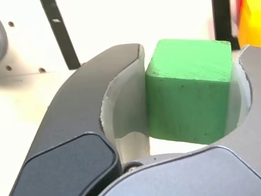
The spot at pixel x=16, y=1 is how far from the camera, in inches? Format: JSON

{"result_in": 12.4}

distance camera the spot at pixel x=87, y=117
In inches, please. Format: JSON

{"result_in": 3.2}

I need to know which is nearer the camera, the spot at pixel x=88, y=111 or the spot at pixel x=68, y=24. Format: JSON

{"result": "spot at pixel x=88, y=111"}

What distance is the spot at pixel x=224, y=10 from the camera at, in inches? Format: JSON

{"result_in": 10.5}

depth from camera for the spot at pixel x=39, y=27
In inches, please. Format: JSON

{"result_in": 13.0}

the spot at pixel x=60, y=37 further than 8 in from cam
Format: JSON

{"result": true}

